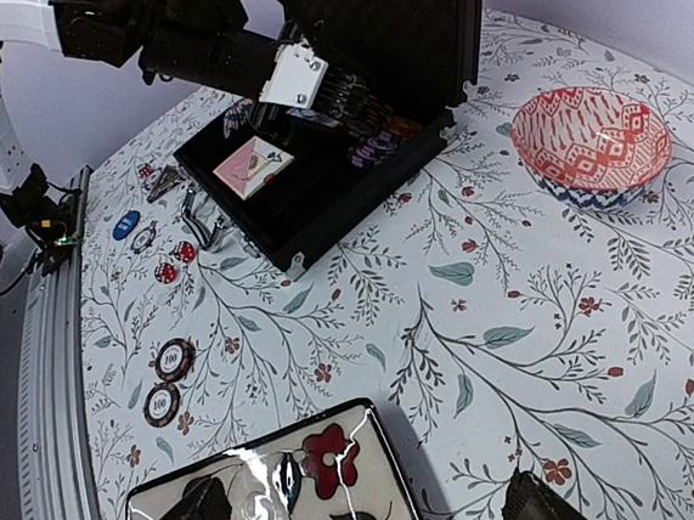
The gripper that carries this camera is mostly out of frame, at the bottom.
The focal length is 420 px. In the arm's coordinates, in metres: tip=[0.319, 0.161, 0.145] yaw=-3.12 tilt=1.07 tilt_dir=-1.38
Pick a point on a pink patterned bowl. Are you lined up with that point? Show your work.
Pink patterned bowl: at (593, 145)
Where the gripper would land if lowered vertically: (445, 516)
Offset right in the picture ≈ 0.160 m
Offset up in the picture ≈ 0.243 m
Picture right, in the arm's axes = (cos(yaw), sin(yaw)) = (cos(-3.12), sin(-3.12)) = (-1.000, -0.022)
Picture up, in the arm's axes = (-sin(yaw), cos(yaw)) = (0.022, -1.000)
Move = offset right × picture right + offset up × picture up = 0.160 × (-1.000, -0.022) + 0.243 × (0.022, -1.000) = (-0.155, -0.247) m
Target = tip + move = (0.319, 0.161) + (-0.155, -0.247) = (0.164, -0.086) m
Length of the move = √((-0.155)² + (-0.247)²) = 0.292 m
Lined up (within 0.02 m)? 0.292 ≥ 0.02, so no
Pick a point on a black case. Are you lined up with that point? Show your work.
Black case: at (415, 46)
Where the gripper would land if lowered vertically: (445, 516)
Offset right in the picture ≈ 0.038 m (measured parallel to the ground, though from here the point appears left of the landing spot)
Offset up in the picture ≈ 0.370 m
Picture right, in the arm's axes = (cos(yaw), sin(yaw)) = (cos(-3.12), sin(-3.12)) = (-1.000, -0.022)
Picture up, in the arm's axes = (-sin(yaw), cos(yaw)) = (0.022, -1.000)
Move = offset right × picture right + offset up × picture up = 0.038 × (-1.000, -0.022) + 0.370 × (0.022, -1.000) = (-0.030, -0.371) m
Target = tip + move = (0.319, 0.161) + (-0.030, -0.371) = (0.289, -0.210) m
Length of the move = √((-0.030)² + (-0.371)²) = 0.372 m
Lined up (within 0.02 m)? 0.372 ≥ 0.02, so no
